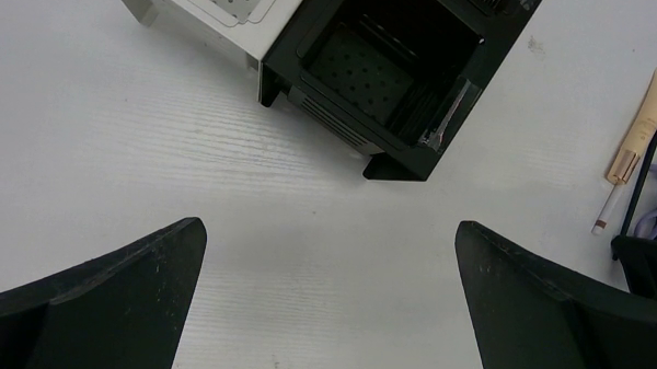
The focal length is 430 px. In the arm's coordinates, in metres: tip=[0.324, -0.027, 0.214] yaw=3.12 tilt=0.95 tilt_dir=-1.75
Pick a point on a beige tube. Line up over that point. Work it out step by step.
Beige tube: pixel (646, 117)
Spot straight below the gripper: (284, 211)
Offset right in the image: about 0.329 m
Offset up in the image: about 0.088 m
Image right, in the arm's axes = (cos(yaw), sin(yaw)) = (cos(3.12), sin(3.12)) = (-1.000, 0.022)
Image up, in the arm's axes = (-sin(yaw), cos(yaw)) = (-0.022, -1.000)
Move = offset right * image right + offset up * image up = 0.329 * (-1.000, 0.022) + 0.088 * (-0.022, -1.000) = (-0.331, -0.081) m
Target = tip + move = (0.324, -0.027) + (-0.331, -0.081) = (-0.007, -0.108) m
Length of the move = sqrt((-0.331)^2 + (-0.081)^2) = 0.341 m
Lined up before the move (within 0.02 m)? 0.341 >= 0.02, so no
